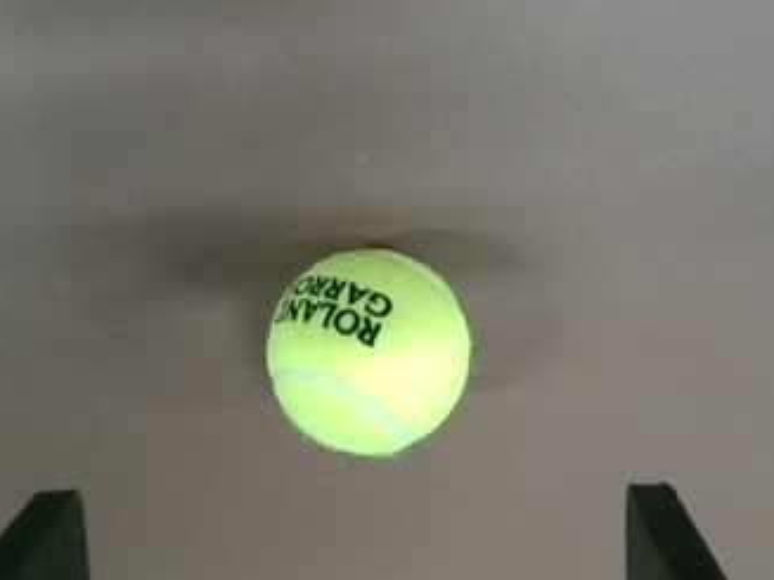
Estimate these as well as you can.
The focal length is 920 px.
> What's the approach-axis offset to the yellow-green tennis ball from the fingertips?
0.117 m
